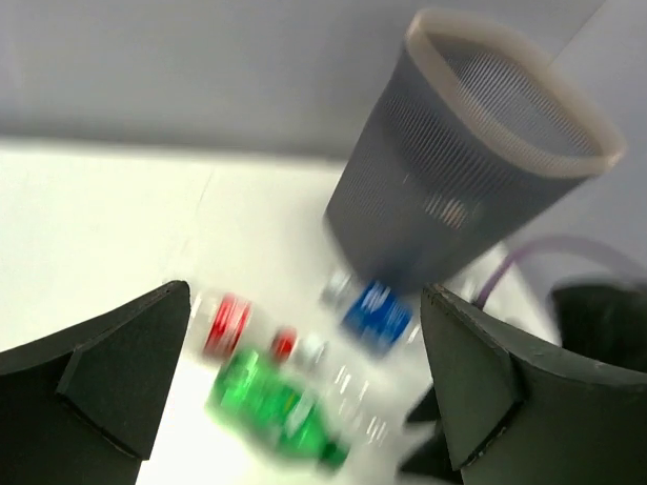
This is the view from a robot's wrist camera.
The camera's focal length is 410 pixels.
Along the camera's viewing axis, pixel [237, 331] is 437 millimetres out.
The distance from the camera to pixel [12, 472] comes out to 68 millimetres.
The z-distance from the camera to pixel [398, 425] is 489 millimetres.
The z-distance from the camera to pixel [78, 129] is 578 millimetres.
A string stretched from pixel [25, 330] to pixel [224, 140] would measure 408 millimetres.
Relative to the camera, pixel [224, 140] sits at a depth of 686 millimetres.
Straight-line distance, pixel [12, 472] to pixel [78, 129]: 622 millimetres.
